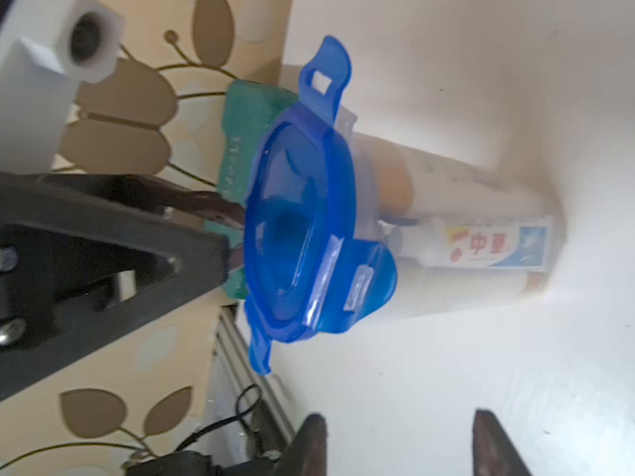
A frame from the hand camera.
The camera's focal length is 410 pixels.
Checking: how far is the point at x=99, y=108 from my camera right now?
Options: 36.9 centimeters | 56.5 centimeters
56.5 centimeters

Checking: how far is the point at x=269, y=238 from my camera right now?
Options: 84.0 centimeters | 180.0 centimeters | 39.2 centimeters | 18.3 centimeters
18.3 centimeters

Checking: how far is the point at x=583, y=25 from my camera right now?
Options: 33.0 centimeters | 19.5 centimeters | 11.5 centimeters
19.5 centimeters

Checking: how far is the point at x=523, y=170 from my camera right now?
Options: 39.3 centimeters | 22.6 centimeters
22.6 centimeters

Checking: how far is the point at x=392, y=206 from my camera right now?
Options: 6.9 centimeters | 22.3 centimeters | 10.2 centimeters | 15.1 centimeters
15.1 centimeters

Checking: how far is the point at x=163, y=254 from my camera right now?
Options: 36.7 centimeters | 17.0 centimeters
17.0 centimeters

